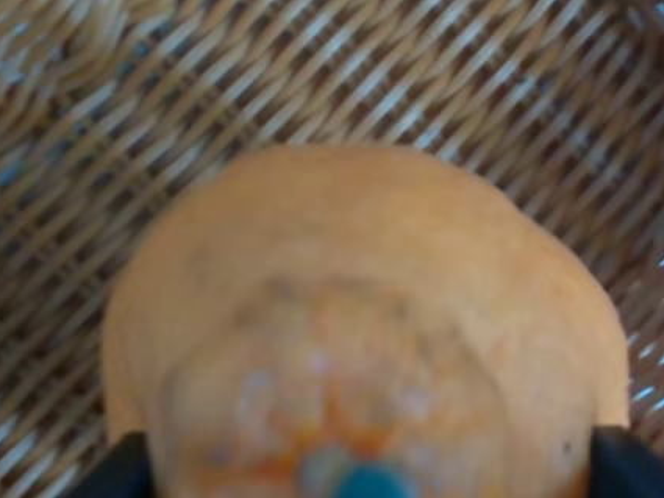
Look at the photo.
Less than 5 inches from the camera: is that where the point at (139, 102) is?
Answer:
no
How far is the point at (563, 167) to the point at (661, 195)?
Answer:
about 0.9 inches
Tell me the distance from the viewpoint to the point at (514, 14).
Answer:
about 8.3 inches
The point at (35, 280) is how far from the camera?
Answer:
about 8.1 inches
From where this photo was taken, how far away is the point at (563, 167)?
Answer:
about 8.4 inches
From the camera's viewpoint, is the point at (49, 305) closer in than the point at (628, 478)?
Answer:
no
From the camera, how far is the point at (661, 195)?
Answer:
about 8.4 inches
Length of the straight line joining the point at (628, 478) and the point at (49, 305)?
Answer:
about 5.4 inches
